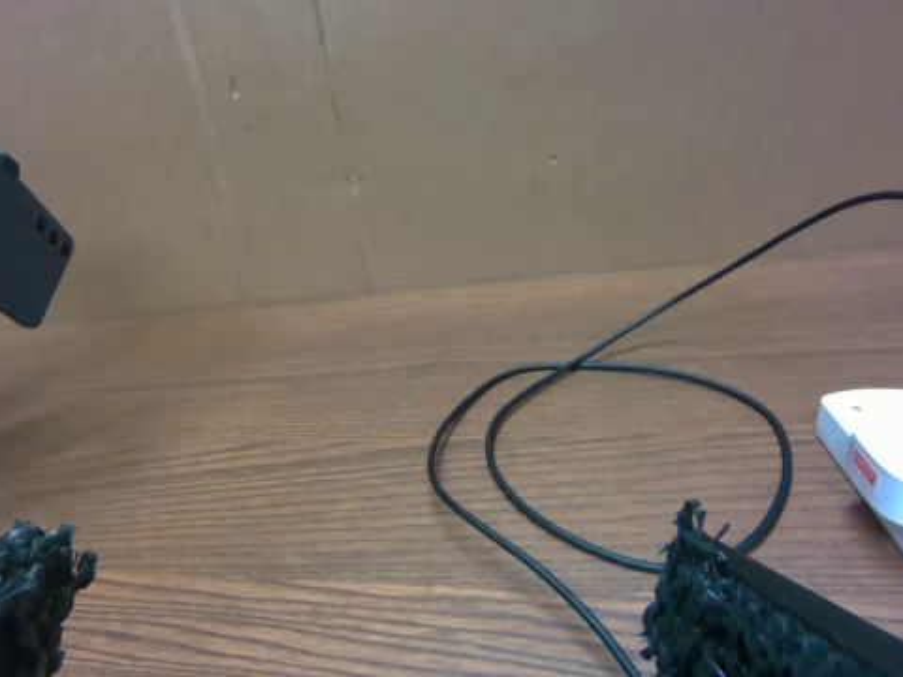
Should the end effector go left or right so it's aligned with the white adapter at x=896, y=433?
Right
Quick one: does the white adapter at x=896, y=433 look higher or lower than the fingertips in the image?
Higher
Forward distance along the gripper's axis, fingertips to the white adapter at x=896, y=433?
15.7 cm
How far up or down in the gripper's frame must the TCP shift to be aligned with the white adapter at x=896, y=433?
8.0 cm down
